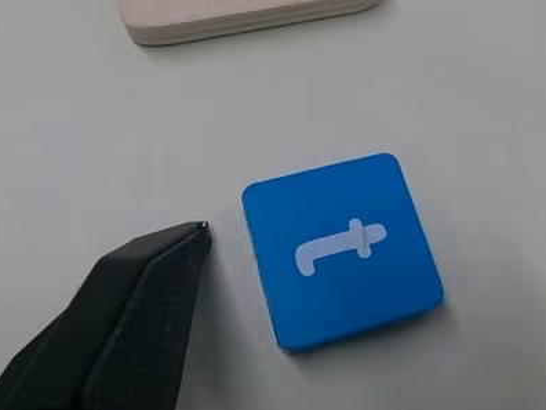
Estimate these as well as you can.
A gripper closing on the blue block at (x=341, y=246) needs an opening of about 3.1 cm.
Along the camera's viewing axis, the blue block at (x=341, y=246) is 10.1 cm out.
